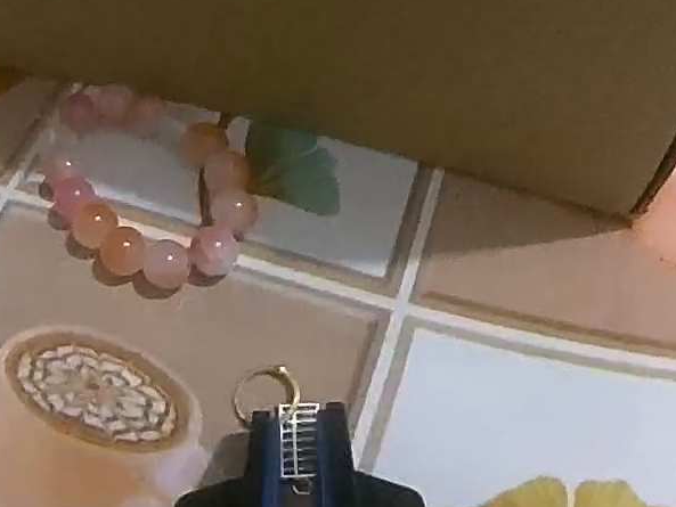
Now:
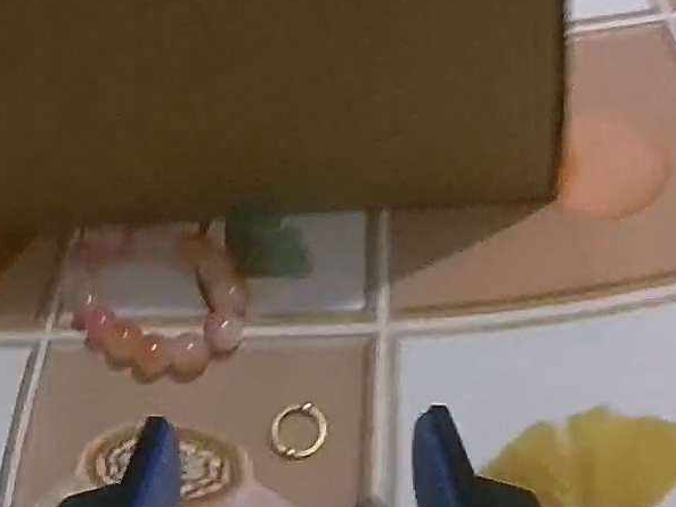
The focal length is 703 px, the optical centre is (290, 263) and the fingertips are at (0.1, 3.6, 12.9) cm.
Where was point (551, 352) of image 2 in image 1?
[581, 400]
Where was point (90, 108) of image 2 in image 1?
out of view
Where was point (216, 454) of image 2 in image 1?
[163, 397]
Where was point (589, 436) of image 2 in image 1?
out of view
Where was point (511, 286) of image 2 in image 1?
[557, 308]
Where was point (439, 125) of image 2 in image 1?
[541, 98]
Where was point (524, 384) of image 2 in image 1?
[541, 427]
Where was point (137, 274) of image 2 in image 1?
[131, 152]
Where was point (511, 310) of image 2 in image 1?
[550, 336]
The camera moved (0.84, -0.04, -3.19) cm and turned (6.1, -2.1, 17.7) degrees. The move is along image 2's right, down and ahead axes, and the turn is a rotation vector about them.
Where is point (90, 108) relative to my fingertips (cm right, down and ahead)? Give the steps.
Match in image 1: out of view, so can't triangulate
Depth by eye ≈ 16.2 cm
Right of the camera ≈ -4.8 cm
Down from the camera ≈ -3.7 cm
Offset = (right, down, depth) - fingertips = (-4.8, -3.7, 16.2) - (0.1, 3.6, 12.9) = (-4.9, -7.3, 3.3) cm
Between the fingers? no
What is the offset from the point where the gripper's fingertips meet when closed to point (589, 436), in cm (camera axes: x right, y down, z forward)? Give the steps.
Match in image 1: out of view, so can't triangulate
Depth by eye ≈ 13.7 cm
Right of the camera ≈ 6.4 cm
Down from the camera ≈ 3.7 cm
Offset = (right, down, depth) - fingertips = (6.4, 3.7, 13.7) - (0.1, 3.6, 12.9) = (6.3, 0.1, 0.8) cm
Between the fingers? no
